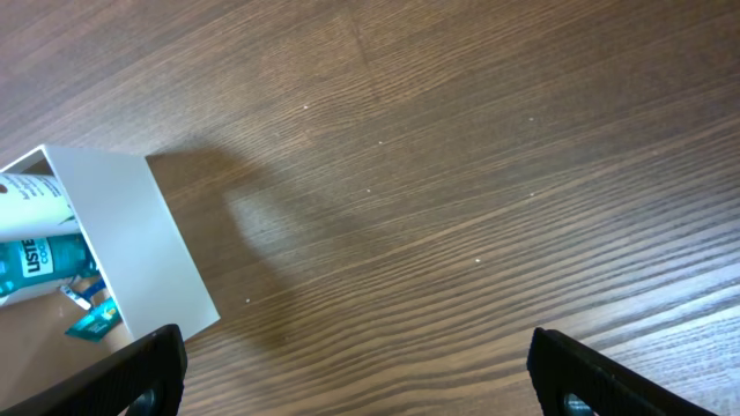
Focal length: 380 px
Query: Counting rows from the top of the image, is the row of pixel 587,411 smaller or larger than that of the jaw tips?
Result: Larger.
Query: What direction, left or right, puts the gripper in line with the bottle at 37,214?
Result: Left.
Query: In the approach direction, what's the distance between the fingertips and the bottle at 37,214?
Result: 0.172 metres.
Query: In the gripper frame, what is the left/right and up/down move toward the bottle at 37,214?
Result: Left by 0.243 metres, then down by 0.047 metres.
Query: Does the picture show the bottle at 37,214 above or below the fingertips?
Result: Above.
